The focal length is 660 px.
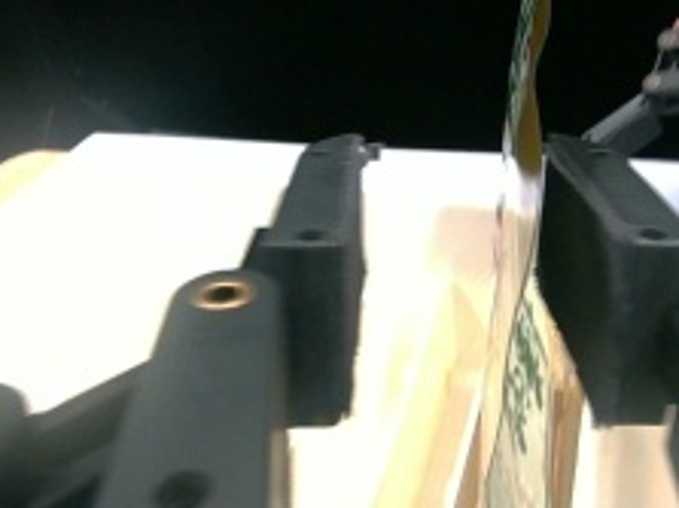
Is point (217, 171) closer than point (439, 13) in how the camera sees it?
Yes

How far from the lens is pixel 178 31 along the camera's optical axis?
1139 mm

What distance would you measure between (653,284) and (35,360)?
0.319 metres

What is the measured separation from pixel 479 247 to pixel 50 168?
1.157 ft

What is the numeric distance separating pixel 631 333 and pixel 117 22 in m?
1.254

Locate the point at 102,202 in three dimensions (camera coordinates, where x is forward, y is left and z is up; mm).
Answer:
(432, 147, 33)

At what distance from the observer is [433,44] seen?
93.3cm

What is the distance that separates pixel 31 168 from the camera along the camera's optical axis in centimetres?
48.4

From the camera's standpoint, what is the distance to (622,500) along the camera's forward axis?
22.2 centimetres

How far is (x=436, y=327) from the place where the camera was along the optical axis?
0.805 ft

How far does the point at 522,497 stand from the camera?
14.8 centimetres

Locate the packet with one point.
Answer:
(522, 360)

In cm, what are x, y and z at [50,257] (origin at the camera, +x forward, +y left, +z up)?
(39.8, 16.4, -0.1)

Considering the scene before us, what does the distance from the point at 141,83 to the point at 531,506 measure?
4.045 feet

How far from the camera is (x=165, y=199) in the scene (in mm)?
425

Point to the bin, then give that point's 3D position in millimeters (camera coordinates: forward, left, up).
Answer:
[421, 314], at (246, -31, -23)

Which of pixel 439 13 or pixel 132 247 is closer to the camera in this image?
pixel 132 247

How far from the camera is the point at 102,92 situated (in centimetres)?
131.5
